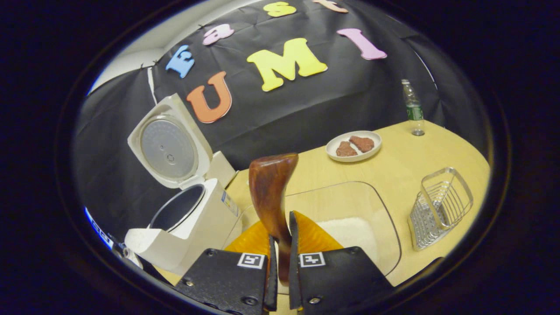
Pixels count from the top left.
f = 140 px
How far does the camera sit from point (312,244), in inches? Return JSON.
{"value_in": 3.2}
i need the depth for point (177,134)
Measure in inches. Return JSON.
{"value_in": 9.8}
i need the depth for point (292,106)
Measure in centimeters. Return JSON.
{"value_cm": 63.4}
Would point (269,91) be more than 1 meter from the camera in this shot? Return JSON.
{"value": false}
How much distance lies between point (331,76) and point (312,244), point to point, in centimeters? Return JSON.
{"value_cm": 72.2}
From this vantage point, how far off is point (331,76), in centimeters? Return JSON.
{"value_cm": 52.8}
